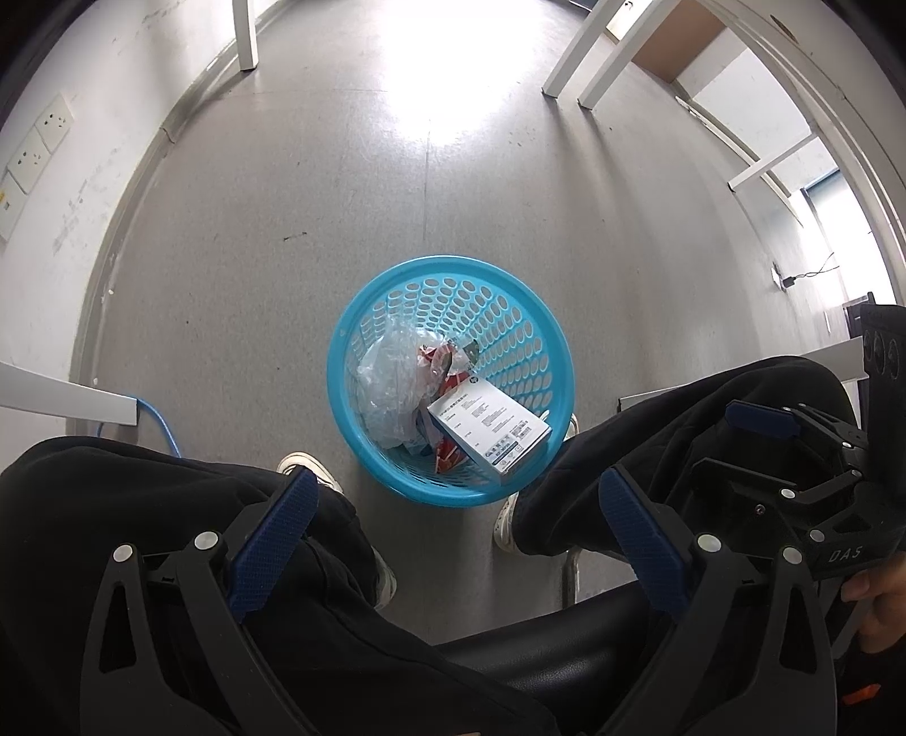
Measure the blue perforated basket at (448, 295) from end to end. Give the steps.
Actual span ≈ 25.9 cm
Endpoints: (381, 273), (520, 488)
Apparent span = √((520 − 381)² + (488 − 273)²) = 256 px
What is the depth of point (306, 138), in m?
0.601
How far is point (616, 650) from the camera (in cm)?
16.2
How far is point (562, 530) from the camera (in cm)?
39.6
